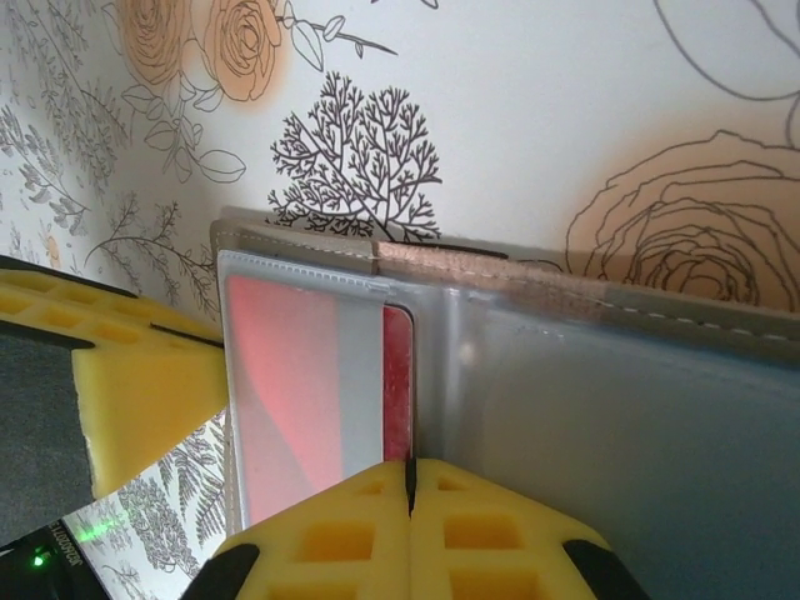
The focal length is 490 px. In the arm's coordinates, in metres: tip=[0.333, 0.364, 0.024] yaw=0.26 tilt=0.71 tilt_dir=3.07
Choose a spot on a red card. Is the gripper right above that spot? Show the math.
Red card: pixel (398, 375)
Spot straight below the gripper: (437, 464)
Offset right in the picture ≈ -0.003 m
Offset up in the picture ≈ 0.020 m
Picture right, in the arm's axes = (cos(yaw), sin(yaw)) = (cos(0.26), sin(0.26)) = (0.966, 0.257)
Picture up, in the arm's axes = (-sin(yaw), cos(yaw)) = (-0.257, 0.966)
Move = offset right × picture right + offset up × picture up = -0.003 × (0.966, 0.257) + 0.020 × (-0.257, 0.966) = (-0.008, 0.019) m
Target = tip + move = (0.333, 0.364) + (-0.008, 0.019) = (0.325, 0.383) m
Length of the move = √((-0.008)² + 0.019²) = 0.021 m
Lined up (within 0.02 m)? 0.021 ≥ 0.02, so no
